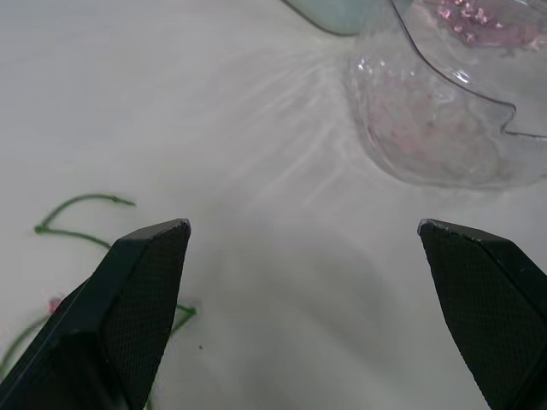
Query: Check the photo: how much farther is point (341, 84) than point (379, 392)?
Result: 5.6 inches.
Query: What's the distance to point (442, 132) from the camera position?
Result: 10.8 inches.
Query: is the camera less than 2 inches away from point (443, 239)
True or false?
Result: False.
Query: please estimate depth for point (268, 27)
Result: 11.8 inches.
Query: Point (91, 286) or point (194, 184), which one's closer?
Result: Point (91, 286).
